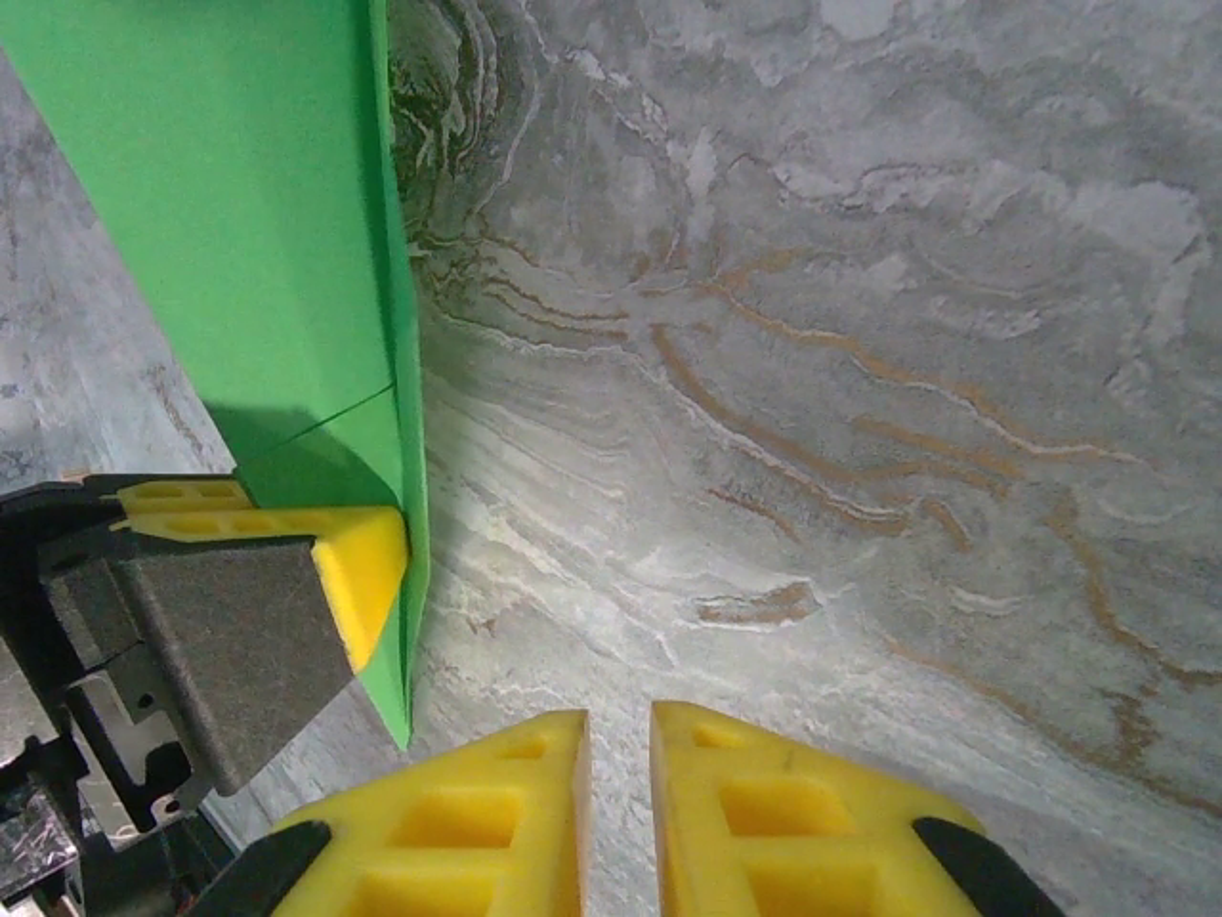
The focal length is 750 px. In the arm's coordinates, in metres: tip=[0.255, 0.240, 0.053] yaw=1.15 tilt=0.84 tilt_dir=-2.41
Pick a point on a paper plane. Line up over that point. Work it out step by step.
Paper plane: at (231, 213)
Going straight down, the gripper lands at: (789, 654)
Gap right in the picture ~ -0.094 m
Gap up in the picture ~ 0.077 m
Picture right, in the arm's axes = (cos(yaw), sin(yaw)) = (cos(1.15), sin(1.15)) = (0.408, 0.913)
Picture up, in the arm's axes = (-sin(yaw), cos(yaw)) = (-0.913, 0.408)
Move = gap right * picture right + gap up * picture up = -0.094 * (0.408, 0.913) + 0.077 * (-0.913, 0.408) = (-0.109, -0.054) m
Goal = tip + move = (0.255, 0.240) + (-0.109, -0.054) = (0.146, 0.186) m
Length of the move = sqrt((-0.109)**2 + (-0.054)**2) = 0.122 m
Lined up to begin with (within 0.02 m)? 0.122 >= 0.02, so no
